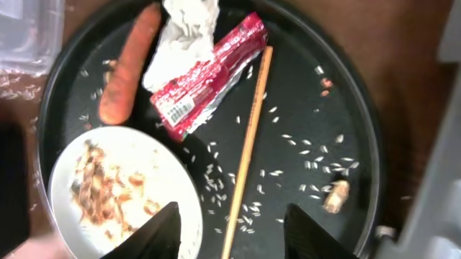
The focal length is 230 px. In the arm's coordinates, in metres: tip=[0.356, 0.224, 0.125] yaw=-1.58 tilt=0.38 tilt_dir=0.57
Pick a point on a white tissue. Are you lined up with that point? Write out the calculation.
White tissue: pixel (184, 47)
Spot straight below the gripper: (258, 149)
Gap right in the image: about -0.065 m
Gap up in the image: about 0.092 m
Image right, in the arm's axes = (cos(yaw), sin(yaw)) = (cos(-1.58), sin(-1.58)) = (-0.009, -1.000)
Image up, in the arm's axes = (-sin(yaw), cos(yaw)) = (1.000, -0.009)
Move = gap right * image right + gap up * image up = -0.065 * (-0.009, -1.000) + 0.092 * (1.000, -0.009) = (0.093, 0.064) m
Target = tip + move = (0.356, 0.224) + (0.093, 0.064) = (0.449, 0.288) m
Length of the move = sqrt(0.093^2 + 0.064^2) = 0.113 m
Lined up (within 0.02 m)? 0.113 >= 0.02, so no
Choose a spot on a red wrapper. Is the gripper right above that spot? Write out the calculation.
Red wrapper: pixel (186, 101)
Spot straight below the gripper: (258, 149)
Gap right in the image: about -0.071 m
Gap up in the image: about 0.044 m
Image right, in the arm's axes = (cos(yaw), sin(yaw)) = (cos(-1.58), sin(-1.58)) = (-0.009, -1.000)
Image up, in the arm's axes = (-sin(yaw), cos(yaw)) = (1.000, -0.009)
Move = gap right * image right + gap up * image up = -0.071 * (-0.009, -1.000) + 0.044 * (1.000, -0.009) = (0.045, 0.071) m
Target = tip + move = (0.356, 0.224) + (0.045, 0.071) = (0.401, 0.295) m
Length of the move = sqrt(0.045^2 + 0.071^2) = 0.084 m
Lined up (within 0.02 m)? 0.084 >= 0.02, so no
